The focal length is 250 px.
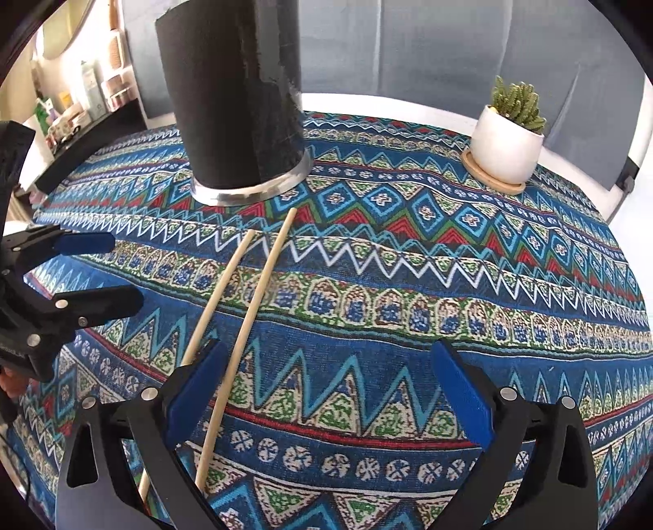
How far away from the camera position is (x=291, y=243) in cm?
15.7

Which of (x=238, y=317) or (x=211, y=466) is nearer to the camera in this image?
(x=211, y=466)

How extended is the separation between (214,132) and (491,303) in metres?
0.212

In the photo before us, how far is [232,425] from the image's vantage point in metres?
0.094

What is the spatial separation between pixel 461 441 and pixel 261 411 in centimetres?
9.6

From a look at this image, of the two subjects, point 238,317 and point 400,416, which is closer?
point 400,416

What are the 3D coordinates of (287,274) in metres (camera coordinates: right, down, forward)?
(-0.022, 0.002, 0.143)

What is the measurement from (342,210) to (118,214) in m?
0.227

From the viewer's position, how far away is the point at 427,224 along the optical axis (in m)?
0.169

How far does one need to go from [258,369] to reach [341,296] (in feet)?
0.189

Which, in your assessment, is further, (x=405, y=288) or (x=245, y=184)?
(x=245, y=184)

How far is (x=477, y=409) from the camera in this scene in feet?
0.205

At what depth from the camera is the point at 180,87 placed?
0.367 feet

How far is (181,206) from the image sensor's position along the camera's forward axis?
18.8 cm

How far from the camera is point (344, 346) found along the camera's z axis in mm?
118

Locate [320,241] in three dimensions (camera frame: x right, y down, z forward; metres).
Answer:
(-0.003, -0.019, 0.157)

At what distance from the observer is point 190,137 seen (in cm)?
14.6

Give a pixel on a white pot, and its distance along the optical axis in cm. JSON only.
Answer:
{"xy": [506, 143], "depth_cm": 16.7}

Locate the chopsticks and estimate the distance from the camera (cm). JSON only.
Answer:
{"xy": [253, 302], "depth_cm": 13.1}
